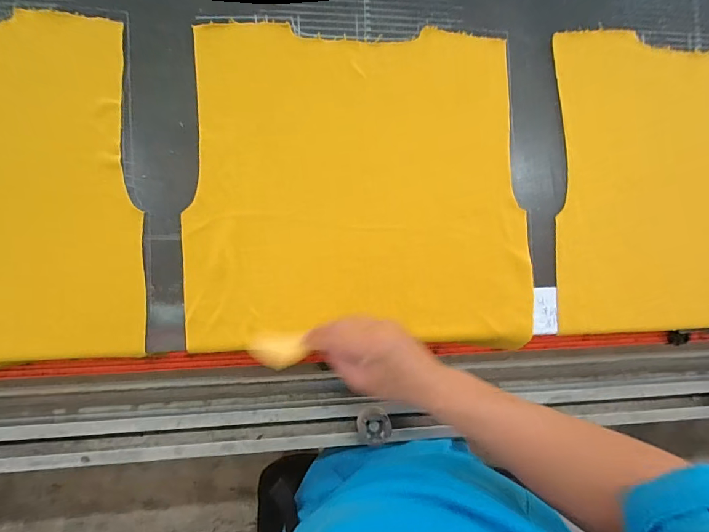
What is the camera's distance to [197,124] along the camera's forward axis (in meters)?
0.494

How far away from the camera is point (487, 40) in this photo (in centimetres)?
54.8

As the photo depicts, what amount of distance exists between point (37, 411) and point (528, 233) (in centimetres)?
66.7

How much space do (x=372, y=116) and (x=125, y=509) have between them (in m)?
1.408

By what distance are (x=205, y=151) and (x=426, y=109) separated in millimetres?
297

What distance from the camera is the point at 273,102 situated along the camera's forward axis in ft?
1.638

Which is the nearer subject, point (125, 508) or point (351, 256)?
point (351, 256)

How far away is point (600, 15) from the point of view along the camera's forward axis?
56.2 centimetres

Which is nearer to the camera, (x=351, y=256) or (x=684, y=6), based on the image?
(x=351, y=256)

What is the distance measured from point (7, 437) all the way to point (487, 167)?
2.191 ft

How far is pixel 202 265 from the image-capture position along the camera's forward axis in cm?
48.4

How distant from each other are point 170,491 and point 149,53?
128.4cm

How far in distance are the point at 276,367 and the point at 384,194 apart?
26.1 cm

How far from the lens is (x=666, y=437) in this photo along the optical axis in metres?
1.572

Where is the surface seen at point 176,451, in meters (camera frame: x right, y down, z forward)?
(-0.205, 0.213, 0.442)

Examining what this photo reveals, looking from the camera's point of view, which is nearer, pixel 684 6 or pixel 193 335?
pixel 193 335

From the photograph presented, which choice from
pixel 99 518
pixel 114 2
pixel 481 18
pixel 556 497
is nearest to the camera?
pixel 556 497

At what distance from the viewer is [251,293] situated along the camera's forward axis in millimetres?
492

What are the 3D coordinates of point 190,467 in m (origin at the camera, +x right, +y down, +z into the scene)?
(-0.529, 0.650, 1.239)

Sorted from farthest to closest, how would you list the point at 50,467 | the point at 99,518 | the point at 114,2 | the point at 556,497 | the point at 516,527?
the point at 99,518 → the point at 114,2 → the point at 50,467 → the point at 556,497 → the point at 516,527

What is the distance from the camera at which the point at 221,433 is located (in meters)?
0.478

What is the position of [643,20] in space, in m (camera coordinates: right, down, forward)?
(0.431, -0.366, 0.573)

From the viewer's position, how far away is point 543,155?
21.42 inches
